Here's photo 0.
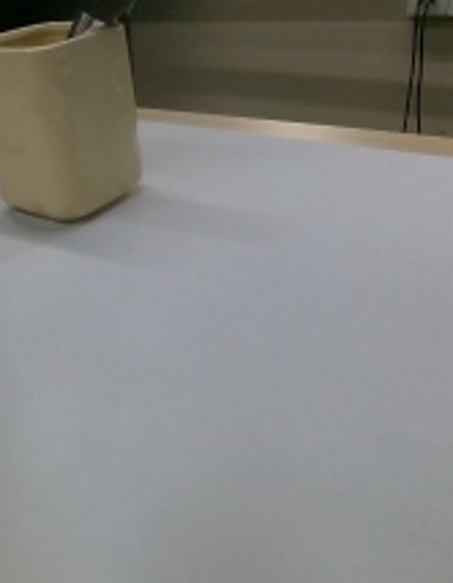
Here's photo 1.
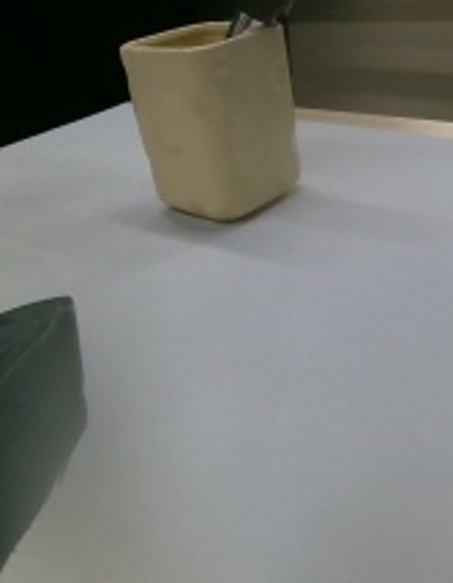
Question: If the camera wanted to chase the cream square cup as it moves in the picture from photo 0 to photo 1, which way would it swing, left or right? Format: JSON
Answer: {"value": "right"}

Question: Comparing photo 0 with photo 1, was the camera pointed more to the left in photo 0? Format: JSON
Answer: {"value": "no"}

